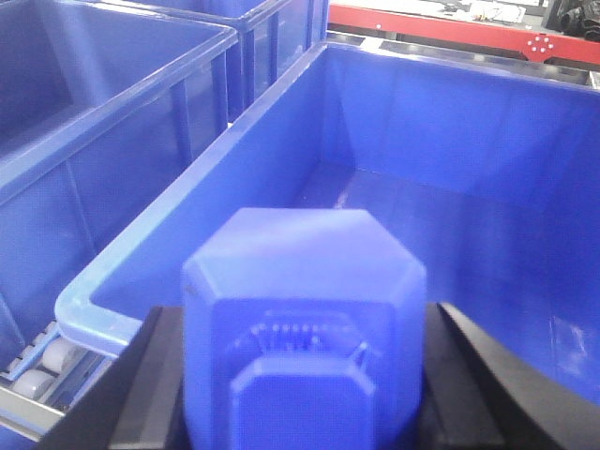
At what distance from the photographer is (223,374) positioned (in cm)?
7.2

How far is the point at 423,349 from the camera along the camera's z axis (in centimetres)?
9.0

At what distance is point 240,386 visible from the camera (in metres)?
0.068

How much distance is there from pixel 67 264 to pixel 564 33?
1.549 m

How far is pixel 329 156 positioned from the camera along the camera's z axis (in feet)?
2.128

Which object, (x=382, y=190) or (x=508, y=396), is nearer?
(x=508, y=396)

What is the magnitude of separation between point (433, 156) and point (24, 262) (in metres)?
0.462

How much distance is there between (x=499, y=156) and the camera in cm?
56.4

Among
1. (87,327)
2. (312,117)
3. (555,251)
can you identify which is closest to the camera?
(87,327)

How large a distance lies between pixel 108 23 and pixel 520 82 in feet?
1.816

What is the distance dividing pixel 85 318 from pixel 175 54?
0.493 meters

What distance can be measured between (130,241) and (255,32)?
0.461 metres

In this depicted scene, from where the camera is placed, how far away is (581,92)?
49.9 centimetres

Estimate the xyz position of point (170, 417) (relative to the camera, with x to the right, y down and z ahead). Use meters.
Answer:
(-0.020, 0.032, 0.071)

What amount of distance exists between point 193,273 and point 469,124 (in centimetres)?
53.8

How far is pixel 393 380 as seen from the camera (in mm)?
75

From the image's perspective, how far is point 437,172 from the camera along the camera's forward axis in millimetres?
606

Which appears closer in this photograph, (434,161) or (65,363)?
(65,363)

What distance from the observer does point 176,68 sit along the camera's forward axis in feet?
1.645

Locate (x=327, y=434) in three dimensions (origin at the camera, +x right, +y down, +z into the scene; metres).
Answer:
(0.004, 0.032, 0.068)

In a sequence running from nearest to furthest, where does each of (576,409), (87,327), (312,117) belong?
(576,409) < (87,327) < (312,117)

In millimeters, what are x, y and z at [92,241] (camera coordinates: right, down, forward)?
(-200, 30, 449)
